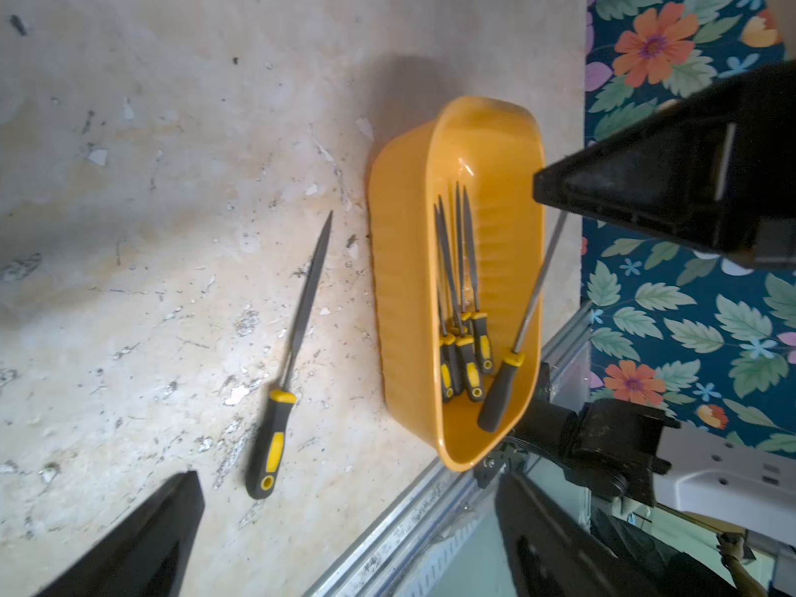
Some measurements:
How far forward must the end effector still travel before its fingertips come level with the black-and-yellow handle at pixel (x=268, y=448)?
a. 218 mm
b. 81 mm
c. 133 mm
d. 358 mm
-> b
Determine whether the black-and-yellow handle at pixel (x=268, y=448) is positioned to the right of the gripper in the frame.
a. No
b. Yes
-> a
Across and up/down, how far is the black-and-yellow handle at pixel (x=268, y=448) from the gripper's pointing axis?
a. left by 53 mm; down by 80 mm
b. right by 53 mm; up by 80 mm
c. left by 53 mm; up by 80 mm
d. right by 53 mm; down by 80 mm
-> a
